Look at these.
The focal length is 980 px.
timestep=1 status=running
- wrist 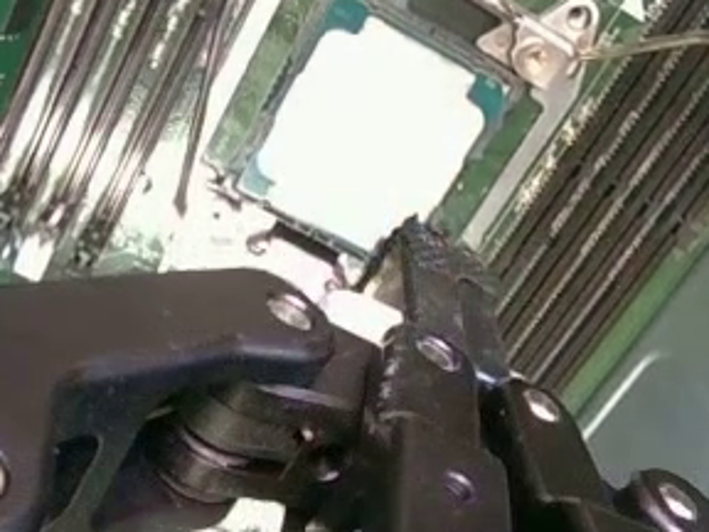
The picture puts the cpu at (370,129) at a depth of 23 centimetres.
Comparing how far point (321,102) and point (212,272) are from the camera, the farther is point (321,102).
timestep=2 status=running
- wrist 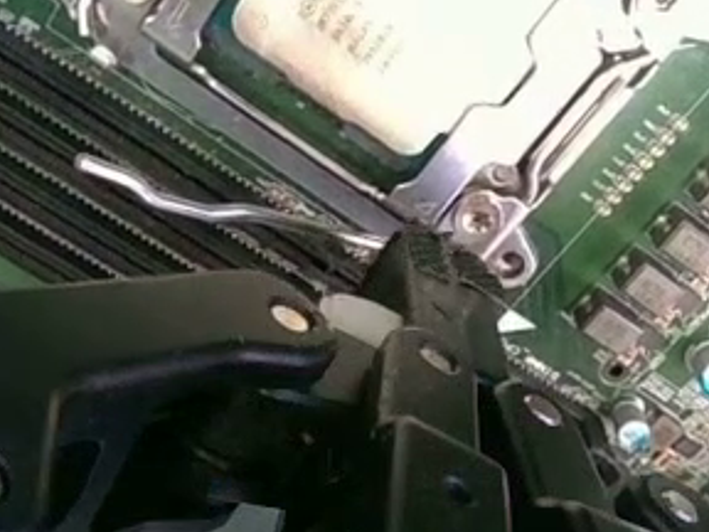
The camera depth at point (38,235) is 18 centimetres.
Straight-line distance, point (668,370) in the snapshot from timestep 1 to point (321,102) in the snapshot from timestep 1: 11 centimetres.
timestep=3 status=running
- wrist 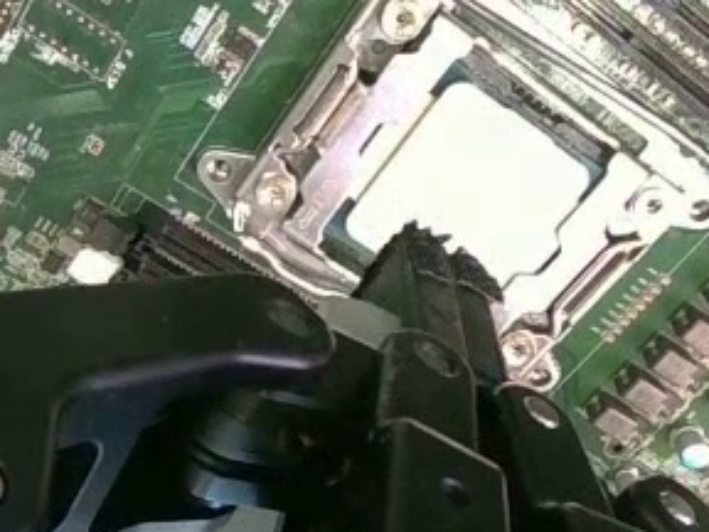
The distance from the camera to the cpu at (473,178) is 21 centimetres.
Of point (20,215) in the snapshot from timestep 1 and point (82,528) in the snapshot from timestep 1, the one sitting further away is point (20,215) in the snapshot from timestep 1.
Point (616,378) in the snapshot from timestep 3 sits 24 centimetres from the camera.
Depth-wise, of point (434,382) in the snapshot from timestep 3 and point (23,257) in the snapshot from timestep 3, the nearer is point (434,382) in the snapshot from timestep 3.
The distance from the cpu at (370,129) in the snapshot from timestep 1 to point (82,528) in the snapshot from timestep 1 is 15 centimetres.
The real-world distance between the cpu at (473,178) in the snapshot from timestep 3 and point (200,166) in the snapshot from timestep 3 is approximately 6 centimetres.
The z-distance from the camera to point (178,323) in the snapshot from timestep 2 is 10 centimetres.
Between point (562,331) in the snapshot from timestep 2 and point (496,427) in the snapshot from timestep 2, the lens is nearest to point (496,427) in the snapshot from timestep 2.
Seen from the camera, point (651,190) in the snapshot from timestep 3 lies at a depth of 21 centimetres.
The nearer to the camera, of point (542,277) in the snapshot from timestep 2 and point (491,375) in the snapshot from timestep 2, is point (491,375) in the snapshot from timestep 2.
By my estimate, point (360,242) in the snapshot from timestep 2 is 18 centimetres from the camera.
